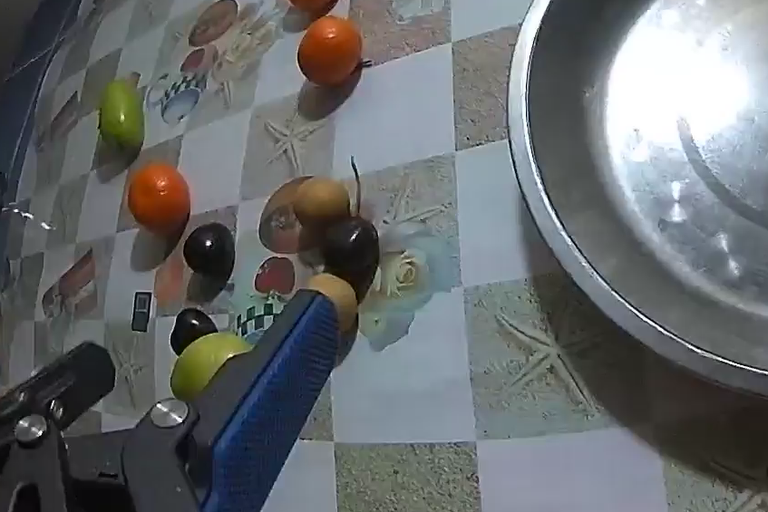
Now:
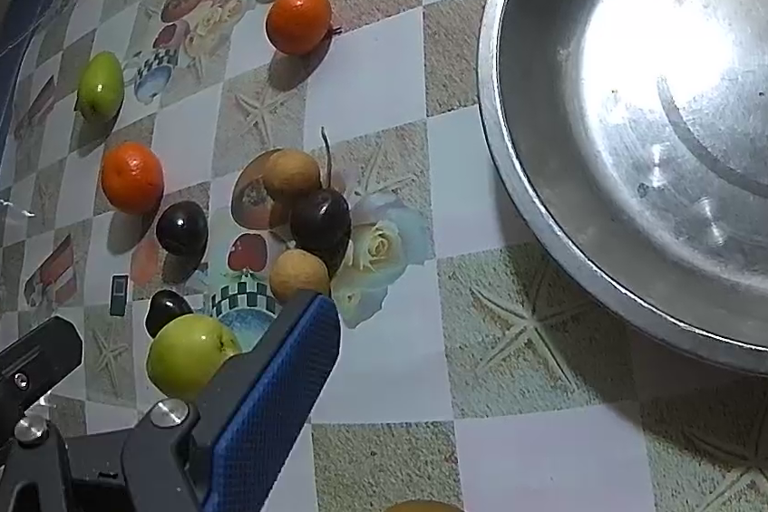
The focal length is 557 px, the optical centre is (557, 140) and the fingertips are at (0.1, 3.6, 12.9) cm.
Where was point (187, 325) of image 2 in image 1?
[213, 344]
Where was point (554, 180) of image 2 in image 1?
[578, 211]
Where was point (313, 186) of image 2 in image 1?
[343, 213]
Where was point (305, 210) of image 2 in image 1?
[334, 236]
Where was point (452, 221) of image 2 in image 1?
[478, 251]
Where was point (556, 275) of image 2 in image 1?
[578, 302]
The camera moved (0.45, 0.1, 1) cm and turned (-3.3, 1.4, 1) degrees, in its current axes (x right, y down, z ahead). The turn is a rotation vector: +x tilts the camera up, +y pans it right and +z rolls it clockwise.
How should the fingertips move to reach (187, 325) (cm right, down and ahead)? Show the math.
Match in image 1: (213, 344)
Lens distortion: too large to triangulate
Estimated depth ≈ 18.9 cm
Right of the camera ≈ -15.7 cm
Down from the camera ≈ 7.9 cm
From the fingertips = (right, down, depth) - fingertips = (-15.7, 7.9, 18.9) - (0.1, 3.6, 12.9) = (-15.8, 4.3, 6.0) cm
Is that point where the fingertips would close? no
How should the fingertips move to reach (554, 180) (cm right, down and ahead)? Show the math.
Match in image 1: (578, 211)
Lens distortion: too large to triangulate
Estimated depth ≈ 18.4 cm
Right of the camera = (x - centre x) * depth / focal length = (554 - 557) * 18.4 / 557 = -0.1 cm
Down from the camera = (y - centre y) * depth / focal length = (180 - 140) * 18.4 / 557 = 1.3 cm
From the fingertips = (right, down, depth) - fingertips = (-0.1, 1.3, 18.4) - (0.1, 3.6, 12.9) = (-0.2, -2.3, 5.5) cm
Is that point where the fingertips would close? no
